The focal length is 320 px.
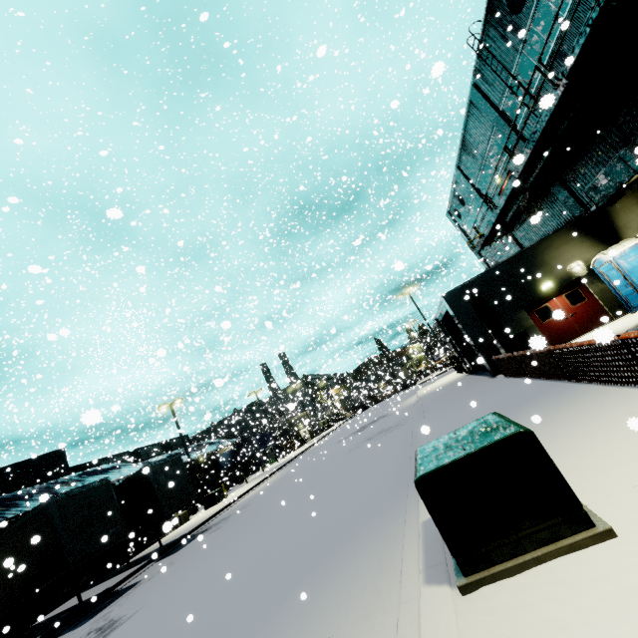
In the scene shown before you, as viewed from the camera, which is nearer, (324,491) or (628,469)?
(628,469)

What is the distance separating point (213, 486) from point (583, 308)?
4483 cm

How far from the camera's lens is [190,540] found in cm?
1734

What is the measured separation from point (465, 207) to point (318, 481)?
88.6 feet

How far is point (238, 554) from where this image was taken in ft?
32.0

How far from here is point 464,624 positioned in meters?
2.76

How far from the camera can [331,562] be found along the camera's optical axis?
5.96 m

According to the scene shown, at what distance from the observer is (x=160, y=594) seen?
991 centimetres

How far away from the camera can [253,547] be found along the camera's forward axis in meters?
9.64

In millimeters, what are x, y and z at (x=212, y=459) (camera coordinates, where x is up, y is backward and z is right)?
(-17535, -39938, -13292)

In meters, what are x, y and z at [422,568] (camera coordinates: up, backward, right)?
(-2.96, -3.78, 1.22)

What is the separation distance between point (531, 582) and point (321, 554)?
4.82m

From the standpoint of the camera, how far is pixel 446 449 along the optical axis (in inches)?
151

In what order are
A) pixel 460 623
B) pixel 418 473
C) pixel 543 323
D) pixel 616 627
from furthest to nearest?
pixel 543 323, pixel 418 473, pixel 460 623, pixel 616 627

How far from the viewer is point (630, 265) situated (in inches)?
538

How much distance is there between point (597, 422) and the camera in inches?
206

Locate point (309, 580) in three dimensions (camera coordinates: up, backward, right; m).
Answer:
(-4.68, -5.70, -0.17)

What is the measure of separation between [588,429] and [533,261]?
14099 mm

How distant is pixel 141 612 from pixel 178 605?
2.26 metres

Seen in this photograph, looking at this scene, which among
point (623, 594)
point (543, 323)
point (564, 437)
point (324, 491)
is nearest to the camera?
point (623, 594)

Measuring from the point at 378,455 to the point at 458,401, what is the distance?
14.7ft

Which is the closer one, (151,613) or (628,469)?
(628,469)

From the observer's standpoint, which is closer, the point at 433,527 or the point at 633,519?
the point at 633,519
